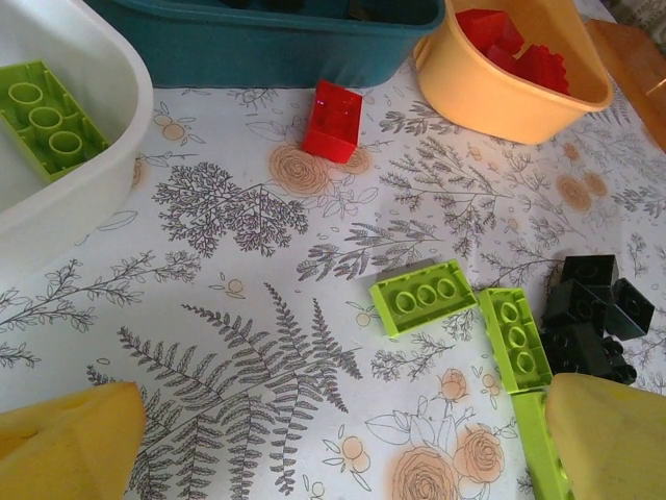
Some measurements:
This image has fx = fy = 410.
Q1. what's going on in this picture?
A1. green, red and black toy bricks are spread between a floral-patterned surface and some plastic bins, with yellow gripper fingers at the bottom edge.

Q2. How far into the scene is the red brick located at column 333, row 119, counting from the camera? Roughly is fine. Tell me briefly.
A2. The distance between the lens and the red brick located at column 333, row 119 is 26cm.

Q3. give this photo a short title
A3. toy bricks and sorting bins

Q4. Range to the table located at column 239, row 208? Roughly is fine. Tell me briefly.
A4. The table located at column 239, row 208 is at a depth of 23cm.

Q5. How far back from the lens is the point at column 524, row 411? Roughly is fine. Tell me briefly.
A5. The point at column 524, row 411 sits 23cm from the camera.

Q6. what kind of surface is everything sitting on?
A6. it's a white surface printed with ferns, leaves and peach-coloured flowers.

